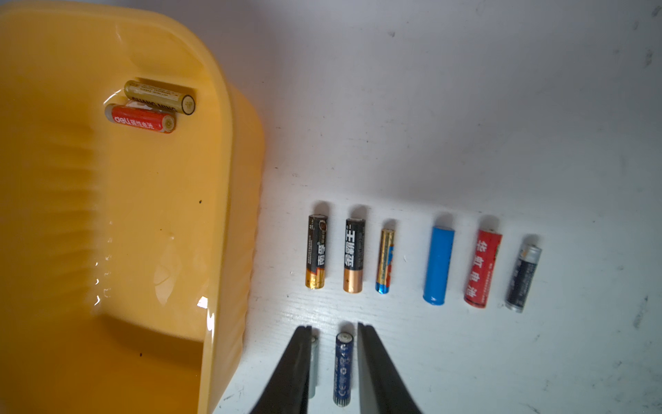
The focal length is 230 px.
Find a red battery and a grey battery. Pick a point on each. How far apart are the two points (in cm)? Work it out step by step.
Red battery: at (488, 242), depth ≈ 14.7 cm
Grey battery: at (529, 252), depth ≈ 14.8 cm
Offset across the image ≈ 2.8 cm
Depth offset = 14.8 - 14.7 = 0.1 cm
Total distance = √(offset across the image² + depth offset²) = √(2.8² + 0.1²) = 2.8 cm
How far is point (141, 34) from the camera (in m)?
0.136
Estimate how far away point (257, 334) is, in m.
0.187
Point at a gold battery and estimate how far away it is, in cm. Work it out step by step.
Pixel: (166, 99)
Opposite edges: (123, 88), (195, 106)
Size in pixels = √((195 - 123)² + (106 - 88)²) = 74 px
Physical size ≈ 5.1 cm
Distance = focal length · physical size / size in pixels = 230 · 5.1 / 74 = 15.9 cm
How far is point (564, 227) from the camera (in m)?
0.151
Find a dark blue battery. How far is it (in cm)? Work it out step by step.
Pixel: (442, 235)
Opposite edges: (432, 304), (444, 228)
Size in pixels = √((444 - 432)² + (304 - 228)²) = 77 px
Physical size ≈ 4.8 cm
Distance = focal length · physical size / size in pixels = 230 · 4.8 / 77 = 14.3 cm
